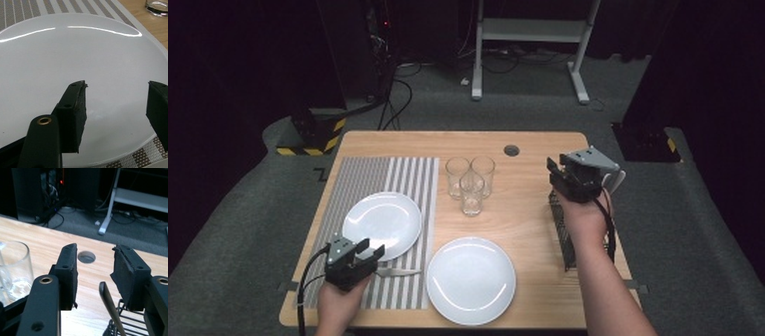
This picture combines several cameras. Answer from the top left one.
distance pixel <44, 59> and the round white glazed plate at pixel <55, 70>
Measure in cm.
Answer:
2.1
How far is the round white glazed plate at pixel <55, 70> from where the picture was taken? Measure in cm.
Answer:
17.6
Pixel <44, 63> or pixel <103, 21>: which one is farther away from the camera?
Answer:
pixel <103, 21>
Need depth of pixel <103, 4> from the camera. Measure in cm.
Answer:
29.6
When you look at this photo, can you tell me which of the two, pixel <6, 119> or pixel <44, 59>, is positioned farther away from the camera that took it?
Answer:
pixel <44, 59>
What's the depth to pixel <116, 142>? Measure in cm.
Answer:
12.0
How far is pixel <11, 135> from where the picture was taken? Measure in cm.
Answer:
12.3
